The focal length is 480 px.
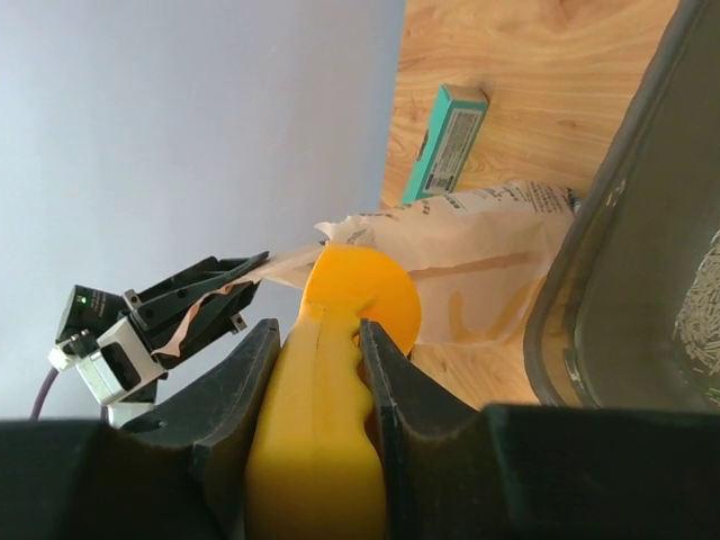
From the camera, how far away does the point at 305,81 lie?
85.8 cm

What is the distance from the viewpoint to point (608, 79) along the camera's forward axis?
15.86 inches

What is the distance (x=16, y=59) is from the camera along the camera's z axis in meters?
0.73

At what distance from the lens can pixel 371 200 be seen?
3.167 feet

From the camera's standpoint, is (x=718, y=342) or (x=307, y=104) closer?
(x=718, y=342)

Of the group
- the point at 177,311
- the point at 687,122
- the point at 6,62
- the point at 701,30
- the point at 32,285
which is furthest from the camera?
the point at 32,285

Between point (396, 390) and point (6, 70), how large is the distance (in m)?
0.94

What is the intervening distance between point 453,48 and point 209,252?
0.56 m

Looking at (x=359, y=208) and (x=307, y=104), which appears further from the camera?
(x=359, y=208)

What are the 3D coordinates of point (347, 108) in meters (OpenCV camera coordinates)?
(-0.026, -0.299, 0.893)

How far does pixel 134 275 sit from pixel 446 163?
63.1 cm

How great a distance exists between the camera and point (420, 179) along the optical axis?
2.085ft

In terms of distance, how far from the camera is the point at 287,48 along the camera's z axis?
83.3 centimetres

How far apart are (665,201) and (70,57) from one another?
85.8 cm

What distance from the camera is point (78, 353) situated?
36.8 cm

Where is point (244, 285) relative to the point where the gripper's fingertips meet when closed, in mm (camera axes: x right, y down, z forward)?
(-83, -4, 272)

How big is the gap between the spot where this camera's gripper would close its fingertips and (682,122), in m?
0.25

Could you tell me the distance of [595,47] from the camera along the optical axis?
1.362ft

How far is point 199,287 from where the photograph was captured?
40.7cm

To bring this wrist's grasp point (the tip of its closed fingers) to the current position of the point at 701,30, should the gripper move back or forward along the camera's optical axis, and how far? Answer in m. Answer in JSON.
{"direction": "forward", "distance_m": 0.096}

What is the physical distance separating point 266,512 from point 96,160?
2.948 ft

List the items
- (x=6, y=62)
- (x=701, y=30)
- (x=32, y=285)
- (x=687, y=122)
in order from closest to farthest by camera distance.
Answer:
(x=701, y=30), (x=687, y=122), (x=6, y=62), (x=32, y=285)

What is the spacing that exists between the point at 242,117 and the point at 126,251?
0.34 m

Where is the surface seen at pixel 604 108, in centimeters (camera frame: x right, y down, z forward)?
(19.7, -13.1, 40.6)

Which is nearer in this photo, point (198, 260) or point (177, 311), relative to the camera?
point (177, 311)

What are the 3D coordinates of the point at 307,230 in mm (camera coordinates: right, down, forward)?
(-106, -80, 955)

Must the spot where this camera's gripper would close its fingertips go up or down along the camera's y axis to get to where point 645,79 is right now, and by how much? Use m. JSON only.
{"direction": "up", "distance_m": 0.115}
